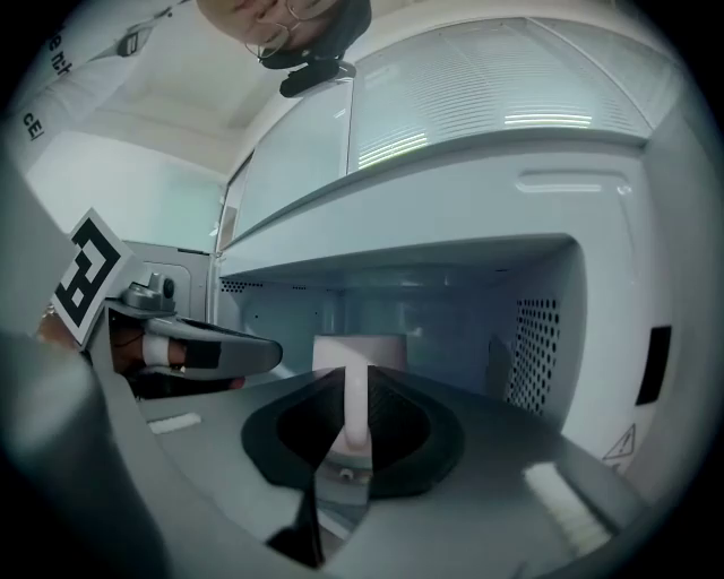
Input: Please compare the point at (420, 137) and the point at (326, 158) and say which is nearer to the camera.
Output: point at (420, 137)
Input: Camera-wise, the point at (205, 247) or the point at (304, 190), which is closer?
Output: point at (304, 190)
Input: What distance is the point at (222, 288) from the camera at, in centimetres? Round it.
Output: 18
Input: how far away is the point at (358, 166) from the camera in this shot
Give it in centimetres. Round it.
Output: 51
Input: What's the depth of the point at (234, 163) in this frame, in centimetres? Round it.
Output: 182
